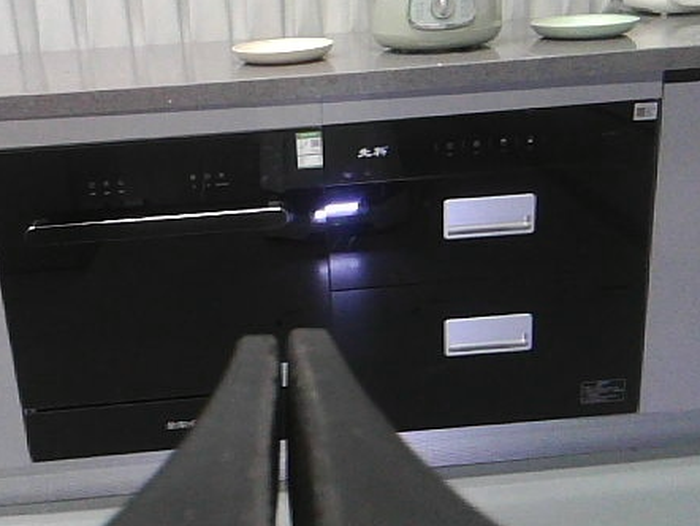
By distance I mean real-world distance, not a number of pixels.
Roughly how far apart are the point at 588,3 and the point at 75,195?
1.320 meters

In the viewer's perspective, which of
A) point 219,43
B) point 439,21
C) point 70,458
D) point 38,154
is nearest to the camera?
point 38,154

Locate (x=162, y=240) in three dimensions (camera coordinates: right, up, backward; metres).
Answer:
(-0.330, 0.039, -1.361)

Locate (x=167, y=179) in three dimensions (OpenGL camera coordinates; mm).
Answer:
(-317, 143, -1331)

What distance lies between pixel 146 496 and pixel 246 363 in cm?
3.5

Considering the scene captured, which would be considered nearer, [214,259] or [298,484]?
[298,484]

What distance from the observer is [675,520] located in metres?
1.498

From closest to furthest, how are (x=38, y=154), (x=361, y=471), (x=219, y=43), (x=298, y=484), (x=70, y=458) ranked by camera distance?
(x=361, y=471) → (x=298, y=484) → (x=38, y=154) → (x=70, y=458) → (x=219, y=43)

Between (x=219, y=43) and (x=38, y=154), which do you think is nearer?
(x=38, y=154)

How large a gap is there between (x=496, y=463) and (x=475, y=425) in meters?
0.098

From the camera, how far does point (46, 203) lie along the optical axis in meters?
1.313

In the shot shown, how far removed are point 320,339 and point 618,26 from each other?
1510 millimetres

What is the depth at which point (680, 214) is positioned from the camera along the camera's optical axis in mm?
1477

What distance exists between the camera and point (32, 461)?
1.503 metres

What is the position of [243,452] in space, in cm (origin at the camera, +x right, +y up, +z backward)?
(-1.1, -2.0, -8.4)

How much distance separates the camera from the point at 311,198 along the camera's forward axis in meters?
1.379

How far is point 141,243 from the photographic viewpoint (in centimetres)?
135.9

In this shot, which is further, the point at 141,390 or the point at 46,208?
the point at 141,390

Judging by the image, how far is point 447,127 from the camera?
136.3 centimetres

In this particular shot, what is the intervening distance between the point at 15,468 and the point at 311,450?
5.236 feet

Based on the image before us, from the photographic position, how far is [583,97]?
1.372m

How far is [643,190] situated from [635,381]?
0.388 metres

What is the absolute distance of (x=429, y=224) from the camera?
4.688 feet
